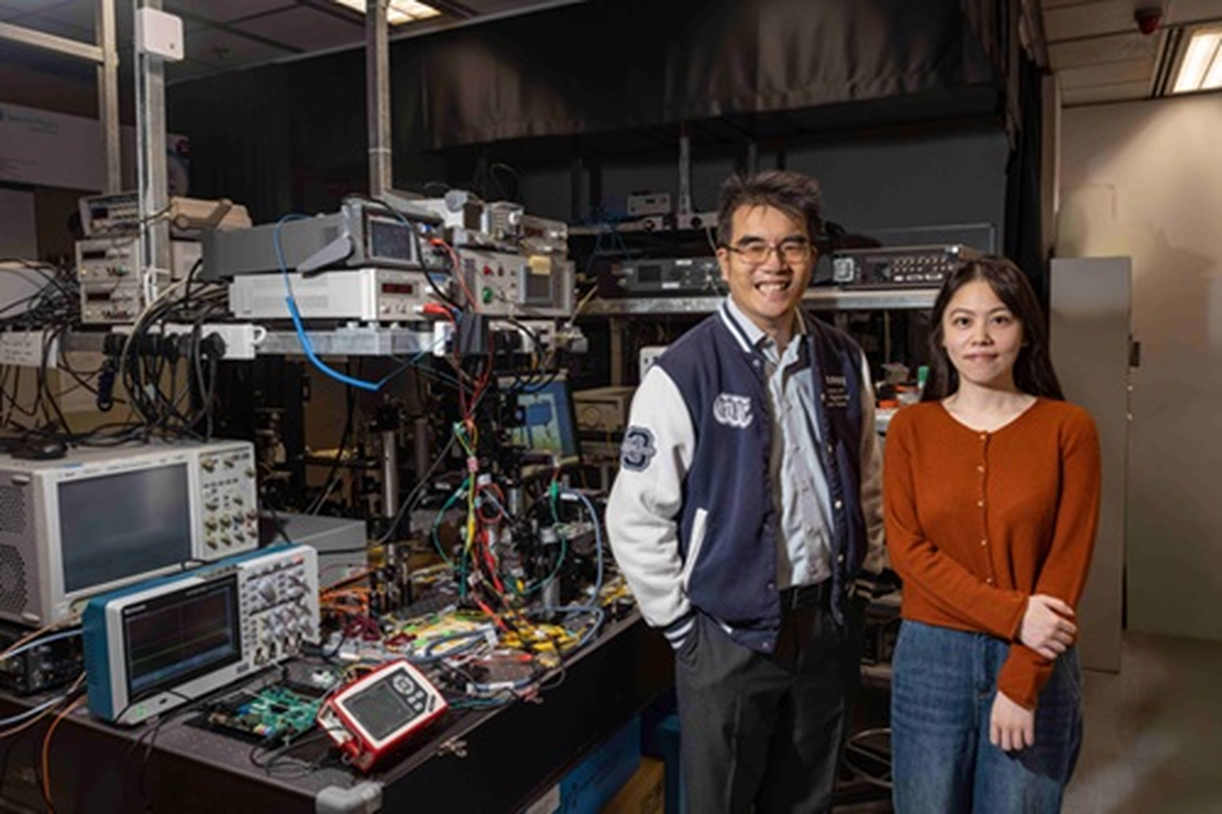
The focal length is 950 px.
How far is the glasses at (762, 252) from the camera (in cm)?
174.5
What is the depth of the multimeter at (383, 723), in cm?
136.2
